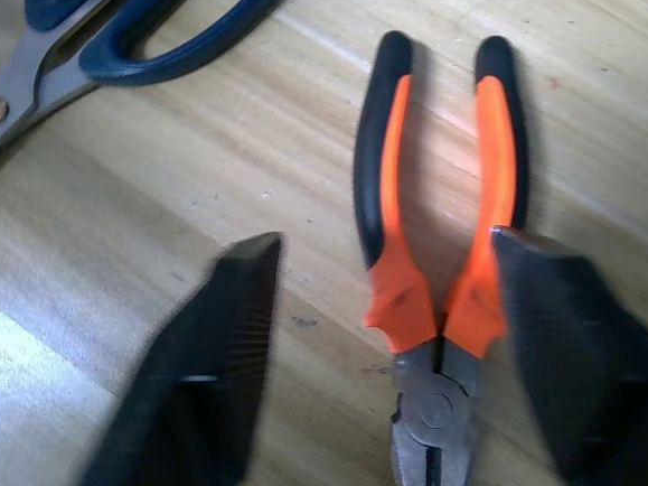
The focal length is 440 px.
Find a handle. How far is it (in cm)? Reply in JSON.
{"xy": [401, 310], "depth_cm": 12.4}
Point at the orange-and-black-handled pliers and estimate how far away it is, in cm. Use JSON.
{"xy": [435, 358], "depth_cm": 12.3}
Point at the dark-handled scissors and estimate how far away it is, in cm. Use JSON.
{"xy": [28, 94], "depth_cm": 15.1}
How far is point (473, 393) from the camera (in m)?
0.12
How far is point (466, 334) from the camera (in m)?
0.12
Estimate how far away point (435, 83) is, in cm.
16.0
